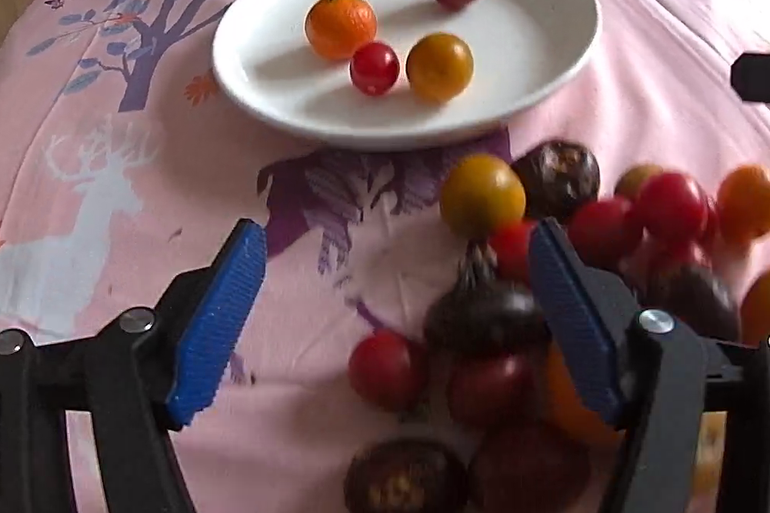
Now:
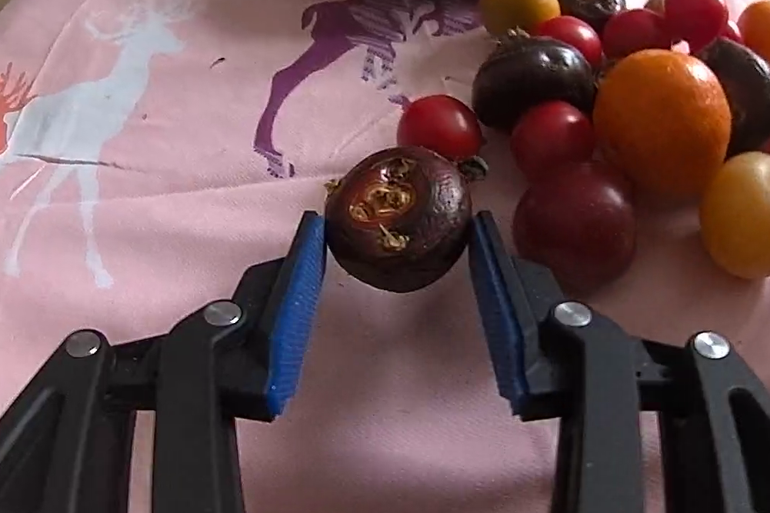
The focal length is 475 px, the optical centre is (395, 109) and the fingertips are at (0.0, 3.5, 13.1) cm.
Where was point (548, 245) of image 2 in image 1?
[497, 506]
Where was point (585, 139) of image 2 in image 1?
[537, 393]
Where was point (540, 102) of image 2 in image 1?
[494, 355]
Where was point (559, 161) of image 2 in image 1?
[512, 418]
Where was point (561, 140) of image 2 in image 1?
[513, 395]
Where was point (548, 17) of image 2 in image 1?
[510, 221]
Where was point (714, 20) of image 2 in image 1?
[686, 222]
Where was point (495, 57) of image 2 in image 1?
[452, 296]
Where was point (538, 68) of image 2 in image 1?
[494, 320]
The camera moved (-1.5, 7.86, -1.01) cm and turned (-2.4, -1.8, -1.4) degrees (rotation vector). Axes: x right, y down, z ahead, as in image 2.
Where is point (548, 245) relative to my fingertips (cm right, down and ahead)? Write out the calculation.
Same point in image 1: (497, 506)
Lens distortion: too large to triangulate
Depth ≈ 12.2 cm
Right of the camera ≈ 4.2 cm
Down from the camera ≈ 3.8 cm
From the fingertips = (right, down, depth) - fingertips = (4.2, 3.8, 12.2) - (0.0, 3.5, 13.1) = (4.2, 0.3, -0.9) cm
Would the fingertips close on that exact spot? maybe
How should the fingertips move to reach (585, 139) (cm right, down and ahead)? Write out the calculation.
Same point in image 1: (537, 393)
Lens distortion: too large to triangulate
Depth ≈ 14.6 cm
Right of the camera ≈ 6.2 cm
Down from the camera ≈ 1.0 cm
From the fingertips = (right, down, depth) - fingertips = (6.2, 1.0, 14.6) - (0.0, 3.5, 13.1) = (6.2, -2.5, 1.5) cm
Would the fingertips close on that exact spot? no
